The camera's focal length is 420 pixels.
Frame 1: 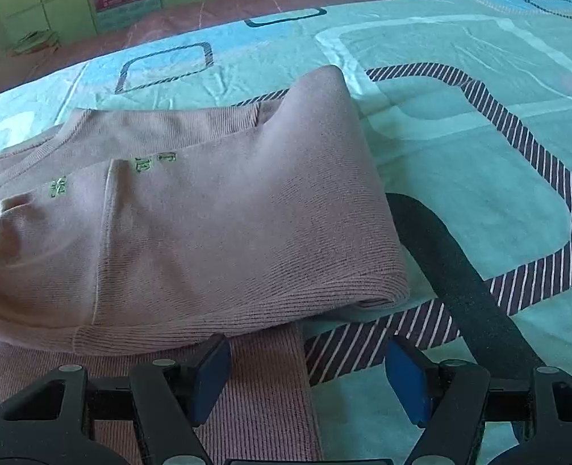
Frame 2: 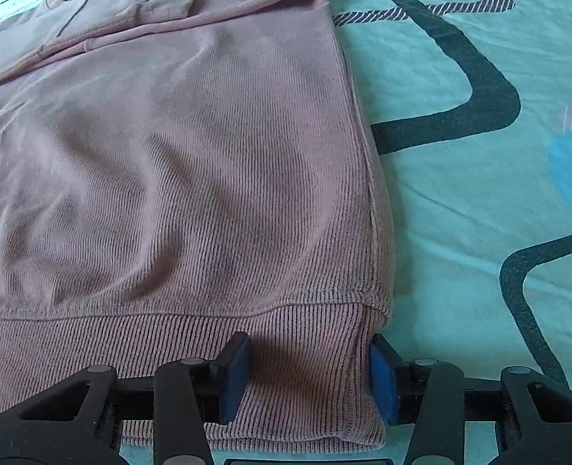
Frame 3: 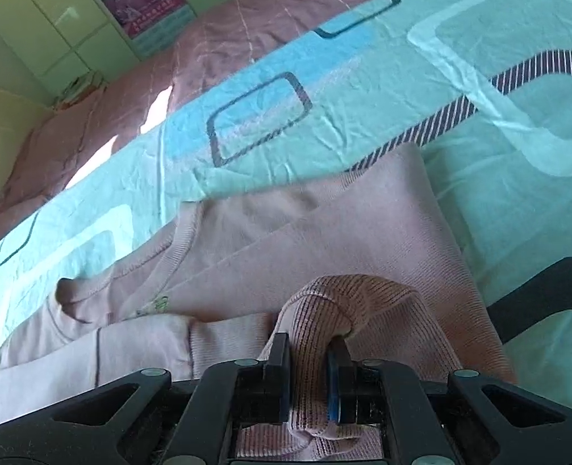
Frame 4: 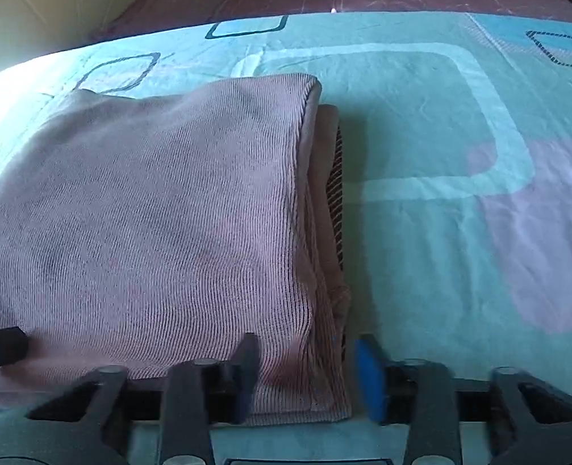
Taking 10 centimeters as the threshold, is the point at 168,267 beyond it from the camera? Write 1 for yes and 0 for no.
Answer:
1
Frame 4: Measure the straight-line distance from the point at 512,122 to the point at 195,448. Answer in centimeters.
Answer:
33.4
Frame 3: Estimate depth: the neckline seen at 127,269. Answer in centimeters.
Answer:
35.2
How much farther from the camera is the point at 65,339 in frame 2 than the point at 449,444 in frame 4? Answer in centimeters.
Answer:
10.2
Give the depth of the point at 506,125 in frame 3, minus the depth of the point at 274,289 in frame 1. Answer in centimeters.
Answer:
9.2
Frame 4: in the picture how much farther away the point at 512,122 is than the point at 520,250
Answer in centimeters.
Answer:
8.8
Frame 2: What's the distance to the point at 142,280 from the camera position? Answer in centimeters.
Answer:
17.6
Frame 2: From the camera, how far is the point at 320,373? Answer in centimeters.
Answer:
12.5
